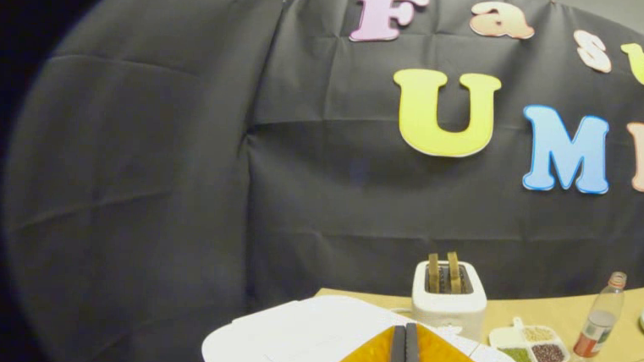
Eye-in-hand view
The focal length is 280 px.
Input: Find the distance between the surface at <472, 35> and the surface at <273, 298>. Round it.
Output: approximately 1.36 metres
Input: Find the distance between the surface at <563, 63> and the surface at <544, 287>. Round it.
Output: approximately 0.95 metres
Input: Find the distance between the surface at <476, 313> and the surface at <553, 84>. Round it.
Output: approximately 0.88 metres
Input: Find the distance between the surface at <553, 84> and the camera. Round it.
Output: approximately 0.62 metres
